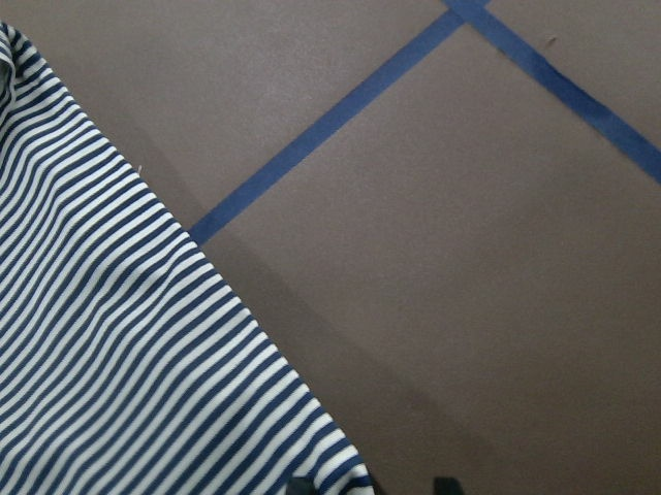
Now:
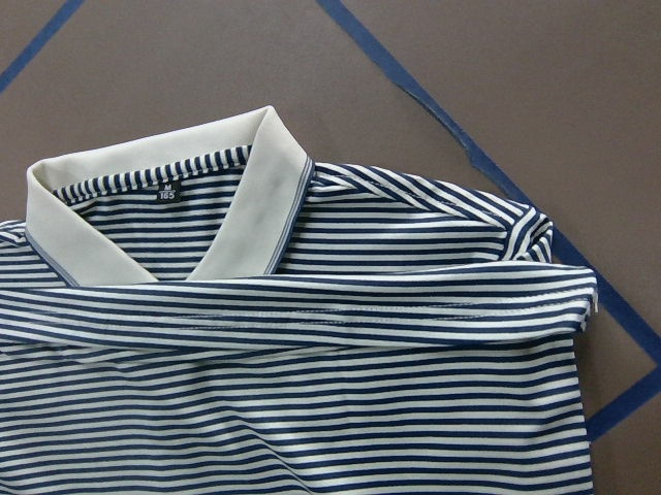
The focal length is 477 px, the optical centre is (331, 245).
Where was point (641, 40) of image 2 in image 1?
out of view
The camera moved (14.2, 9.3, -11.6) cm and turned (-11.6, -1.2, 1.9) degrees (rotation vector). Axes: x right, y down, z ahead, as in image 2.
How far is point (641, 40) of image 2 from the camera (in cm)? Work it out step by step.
Same point in image 1: out of view, so can't triangulate
Depth by eye ≈ 24.2 cm
